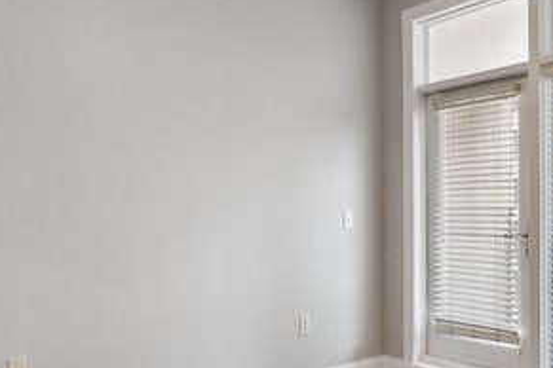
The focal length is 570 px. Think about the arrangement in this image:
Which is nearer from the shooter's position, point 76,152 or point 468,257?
point 76,152

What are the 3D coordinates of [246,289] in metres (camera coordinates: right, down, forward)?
(-0.17, 0.63, 3.43)

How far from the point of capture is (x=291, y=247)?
3649mm

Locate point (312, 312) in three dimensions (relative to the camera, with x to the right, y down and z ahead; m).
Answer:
(0.25, 0.84, 3.73)

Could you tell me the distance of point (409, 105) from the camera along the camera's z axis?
397cm

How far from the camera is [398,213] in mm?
4031

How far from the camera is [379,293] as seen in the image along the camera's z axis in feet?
13.5

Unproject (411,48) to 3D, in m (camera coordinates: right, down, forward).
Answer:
(0.95, -0.94, 3.98)

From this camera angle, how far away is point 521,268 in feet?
11.0

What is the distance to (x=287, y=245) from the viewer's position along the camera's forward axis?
3631 millimetres

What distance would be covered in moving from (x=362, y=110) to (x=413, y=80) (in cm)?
41

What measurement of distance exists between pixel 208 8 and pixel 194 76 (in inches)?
16.3

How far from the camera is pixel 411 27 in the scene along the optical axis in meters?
3.98

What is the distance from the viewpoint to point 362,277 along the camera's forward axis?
402 cm

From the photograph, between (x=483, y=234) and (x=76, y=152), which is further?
(x=483, y=234)

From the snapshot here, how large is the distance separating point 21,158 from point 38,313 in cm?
73

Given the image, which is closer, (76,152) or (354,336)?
(76,152)

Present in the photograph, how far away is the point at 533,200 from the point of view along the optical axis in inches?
127

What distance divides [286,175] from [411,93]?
110 centimetres

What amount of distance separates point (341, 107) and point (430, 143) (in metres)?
0.68

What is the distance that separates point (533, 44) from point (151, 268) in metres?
2.50
